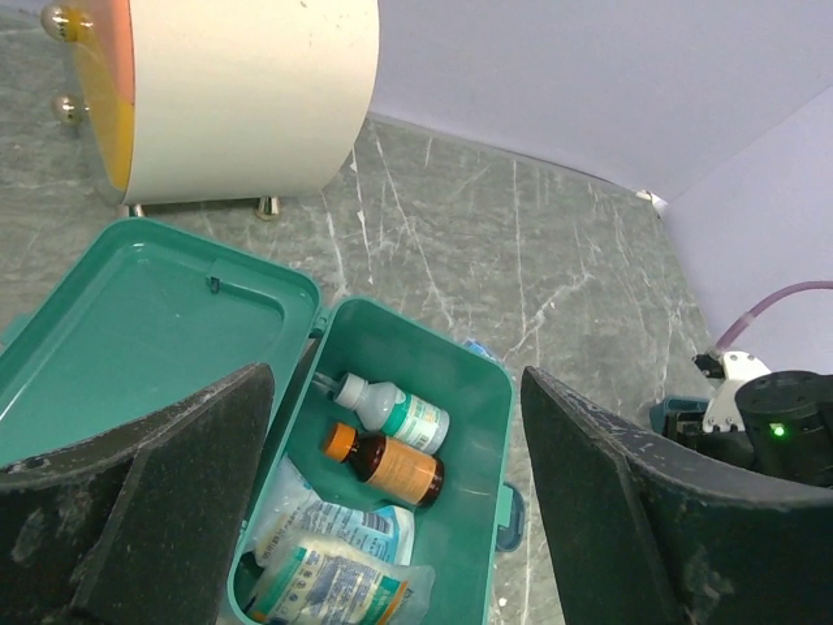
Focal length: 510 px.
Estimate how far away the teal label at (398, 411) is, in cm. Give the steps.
Physical span ≈ 3.9 cm
Edge pixels: (387, 435), (408, 394)
Span in pixels = sqrt((408 - 387)^2 + (435 - 394)^2) = 46 px
Depth = focal length * physical span / span in pixels = 510 * 3.9 / 46 = 43.2 cm
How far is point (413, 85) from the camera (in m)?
0.669
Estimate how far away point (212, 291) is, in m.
0.363
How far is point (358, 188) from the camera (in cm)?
59.7
